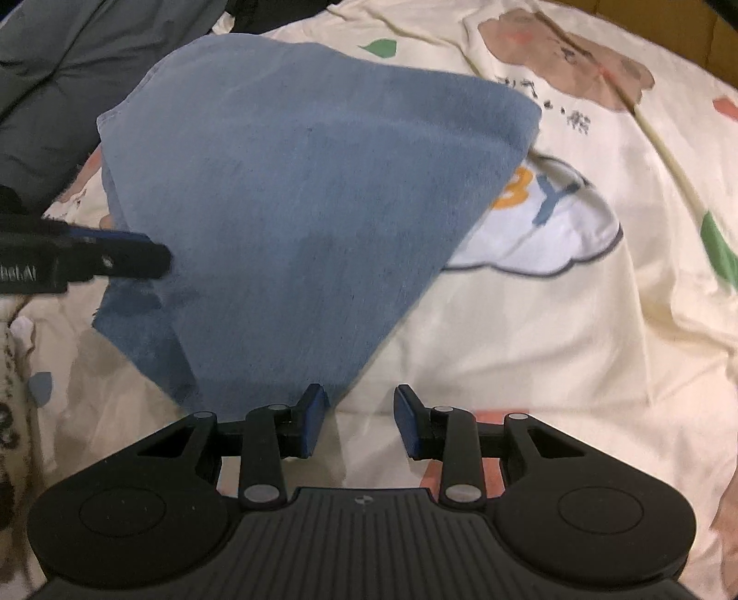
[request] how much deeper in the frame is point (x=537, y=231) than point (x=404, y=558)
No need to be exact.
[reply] approx. 0.12 metres
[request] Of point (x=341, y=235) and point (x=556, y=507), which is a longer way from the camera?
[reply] point (x=341, y=235)
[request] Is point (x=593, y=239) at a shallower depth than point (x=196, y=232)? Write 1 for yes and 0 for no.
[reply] 1
